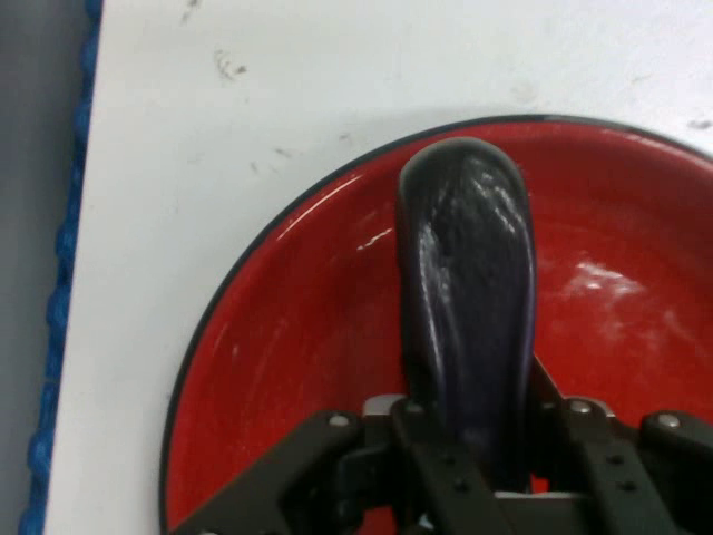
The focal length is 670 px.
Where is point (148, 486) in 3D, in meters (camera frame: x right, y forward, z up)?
(-0.081, 0.263, -0.085)

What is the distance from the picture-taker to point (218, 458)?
9.86 inches

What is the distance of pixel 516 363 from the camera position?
157 mm

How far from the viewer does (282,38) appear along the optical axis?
288 millimetres

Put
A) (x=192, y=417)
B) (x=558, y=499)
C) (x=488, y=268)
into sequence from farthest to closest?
(x=192, y=417)
(x=488, y=268)
(x=558, y=499)

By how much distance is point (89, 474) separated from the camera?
266mm

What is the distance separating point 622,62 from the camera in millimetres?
273

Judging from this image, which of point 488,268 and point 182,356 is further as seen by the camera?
point 182,356

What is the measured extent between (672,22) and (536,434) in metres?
0.20

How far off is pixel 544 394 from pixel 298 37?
19.7 centimetres

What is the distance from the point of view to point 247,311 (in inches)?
9.74

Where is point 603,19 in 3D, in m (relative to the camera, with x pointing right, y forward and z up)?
(0.100, 0.276, 0.101)

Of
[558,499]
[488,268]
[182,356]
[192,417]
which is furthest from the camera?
[182,356]

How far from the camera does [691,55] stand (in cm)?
27.1

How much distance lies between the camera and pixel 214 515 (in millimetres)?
103

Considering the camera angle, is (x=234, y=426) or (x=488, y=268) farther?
(x=234, y=426)

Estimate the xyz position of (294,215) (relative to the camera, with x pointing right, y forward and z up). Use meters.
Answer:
(-0.023, 0.243, 0.018)

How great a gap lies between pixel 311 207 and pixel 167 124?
0.09 meters

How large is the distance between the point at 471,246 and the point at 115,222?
0.18 m

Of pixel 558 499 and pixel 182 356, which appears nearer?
pixel 558 499

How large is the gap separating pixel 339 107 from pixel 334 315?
0.287 feet

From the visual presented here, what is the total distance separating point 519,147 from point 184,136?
13.8cm

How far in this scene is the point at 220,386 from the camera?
247 mm
